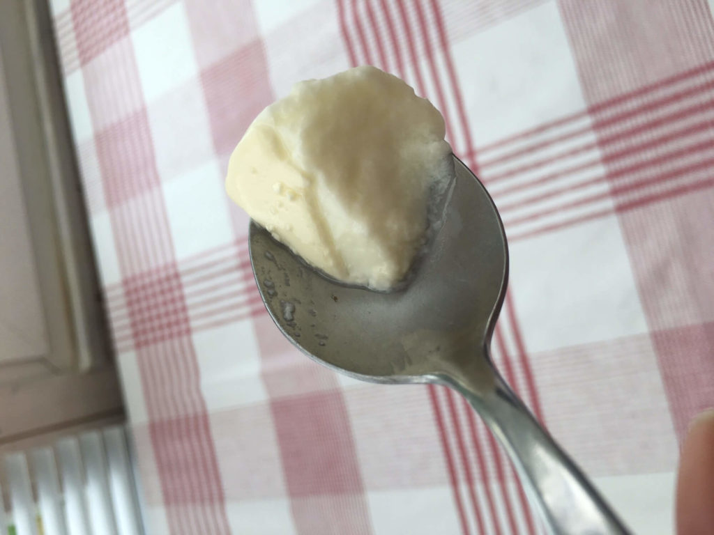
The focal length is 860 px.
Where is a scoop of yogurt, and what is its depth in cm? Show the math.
Pixel: (346, 173)
Edge pixels: (245, 135), (427, 205)
Size in pixels = √((427 − 245)² + (205 − 135)²) = 195 px
Actual size ≈ 3.0 cm
Depth = focal length × actual size / size in pixels = 860 × 3.0 / 195 = 13.2 cm
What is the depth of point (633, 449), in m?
0.19
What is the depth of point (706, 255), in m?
0.18
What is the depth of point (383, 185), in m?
0.13
